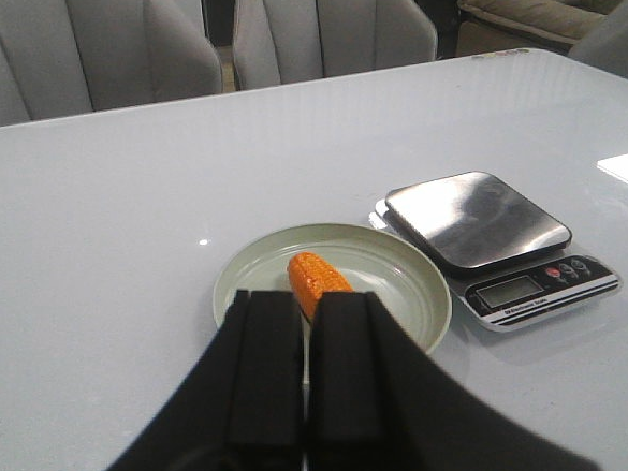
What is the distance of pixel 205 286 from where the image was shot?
0.492 metres

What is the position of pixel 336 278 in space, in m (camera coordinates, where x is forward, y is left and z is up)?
(0.432, -0.018, -0.035)

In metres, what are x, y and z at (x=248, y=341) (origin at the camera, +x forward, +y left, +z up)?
(0.095, 0.012, -0.019)

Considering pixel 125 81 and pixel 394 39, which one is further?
pixel 394 39

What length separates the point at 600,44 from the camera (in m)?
1.015

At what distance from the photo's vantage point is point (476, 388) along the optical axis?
40.3 centimetres

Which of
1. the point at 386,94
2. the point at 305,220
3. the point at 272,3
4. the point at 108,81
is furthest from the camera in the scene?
the point at 272,3

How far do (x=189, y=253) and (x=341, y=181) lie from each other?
0.710 feet

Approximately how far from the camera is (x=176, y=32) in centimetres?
103.4

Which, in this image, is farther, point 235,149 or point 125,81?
point 125,81

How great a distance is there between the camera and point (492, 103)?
85.5 cm

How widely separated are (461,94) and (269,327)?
86.7 centimetres

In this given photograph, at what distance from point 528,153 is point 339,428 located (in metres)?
0.706

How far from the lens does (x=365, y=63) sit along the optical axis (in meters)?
1.251

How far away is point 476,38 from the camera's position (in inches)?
73.25

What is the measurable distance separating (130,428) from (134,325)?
0.100 m

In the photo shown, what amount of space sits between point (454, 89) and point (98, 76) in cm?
70.9

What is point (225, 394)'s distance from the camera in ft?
0.263

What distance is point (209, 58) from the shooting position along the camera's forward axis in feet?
3.414

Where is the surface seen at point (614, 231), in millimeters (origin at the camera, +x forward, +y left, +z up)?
(566, -318, 5)

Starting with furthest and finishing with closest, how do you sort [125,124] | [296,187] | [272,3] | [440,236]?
[272,3]
[125,124]
[296,187]
[440,236]

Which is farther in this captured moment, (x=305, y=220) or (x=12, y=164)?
(x=12, y=164)

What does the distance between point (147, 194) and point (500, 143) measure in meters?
0.481
